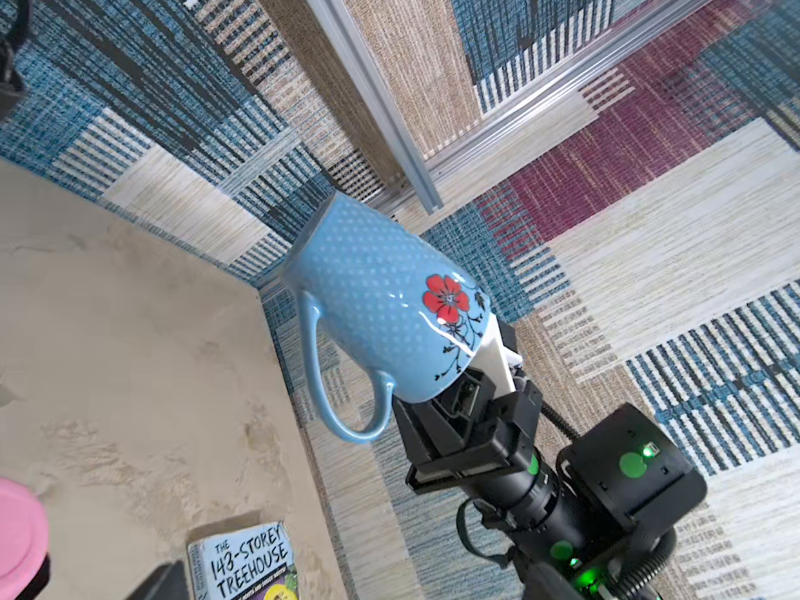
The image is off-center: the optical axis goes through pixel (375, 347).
Operator: In the camera's frame, with x right, y down, z forward, what is the (x, y, z) position of the blue mug in cm?
Robot: (2.2, -1.6, 22.3)
